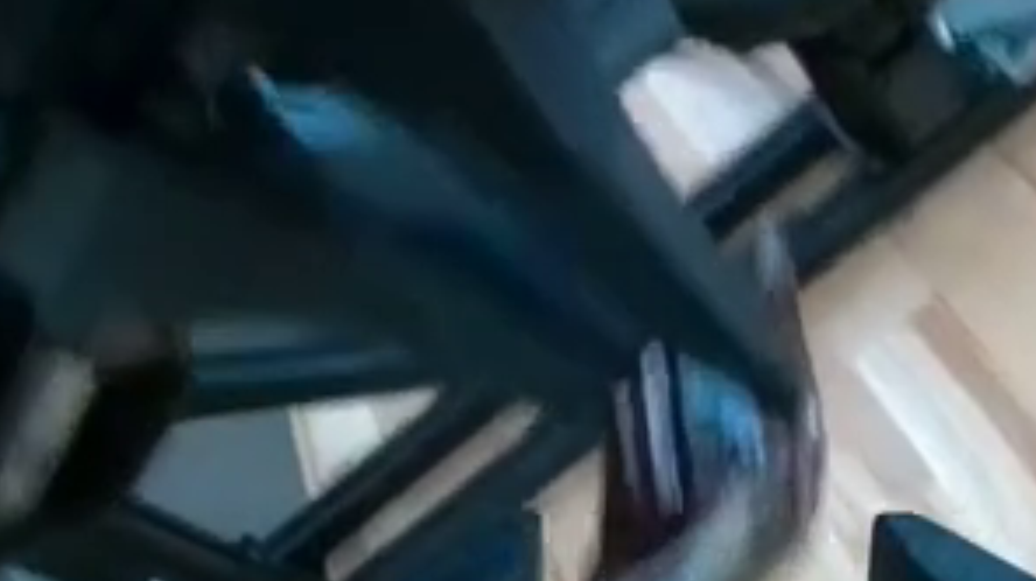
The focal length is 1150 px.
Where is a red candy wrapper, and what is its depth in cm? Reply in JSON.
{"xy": [715, 460], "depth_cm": 11.6}
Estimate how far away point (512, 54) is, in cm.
11.9
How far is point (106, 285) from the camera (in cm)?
12.6
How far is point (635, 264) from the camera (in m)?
0.124
